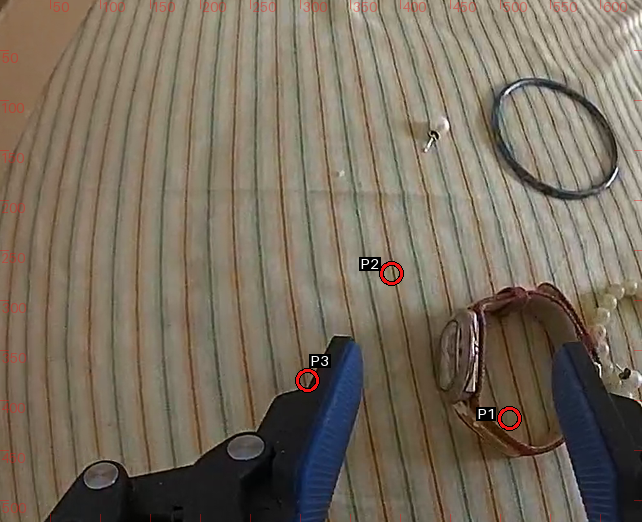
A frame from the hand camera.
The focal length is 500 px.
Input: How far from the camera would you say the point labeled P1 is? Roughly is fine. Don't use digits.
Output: Sixteen centimetres
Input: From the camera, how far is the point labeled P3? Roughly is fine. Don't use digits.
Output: Sixteen centimetres
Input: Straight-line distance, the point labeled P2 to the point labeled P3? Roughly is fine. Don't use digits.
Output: Five centimetres
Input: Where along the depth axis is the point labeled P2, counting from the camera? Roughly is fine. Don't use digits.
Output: Eighteen centimetres
